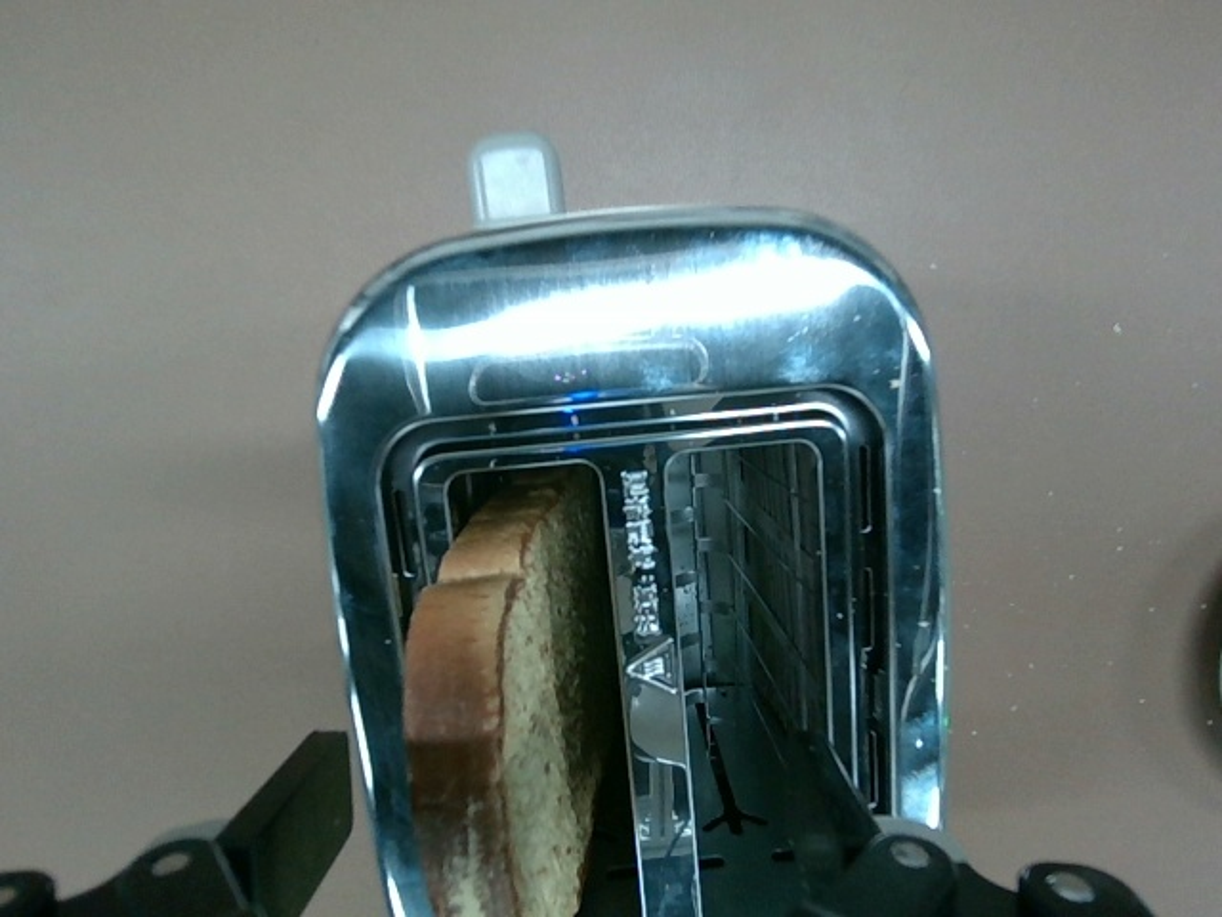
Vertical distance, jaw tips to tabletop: 20 cm
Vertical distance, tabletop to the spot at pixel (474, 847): 23 cm
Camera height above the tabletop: 35 cm
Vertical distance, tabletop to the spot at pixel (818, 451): 18 cm
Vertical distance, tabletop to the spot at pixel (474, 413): 19 cm
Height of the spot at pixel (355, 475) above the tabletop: 18 cm
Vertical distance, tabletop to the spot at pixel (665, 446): 19 cm
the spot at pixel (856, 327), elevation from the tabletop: 18 cm
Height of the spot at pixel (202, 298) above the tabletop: 0 cm
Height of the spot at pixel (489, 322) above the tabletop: 18 cm
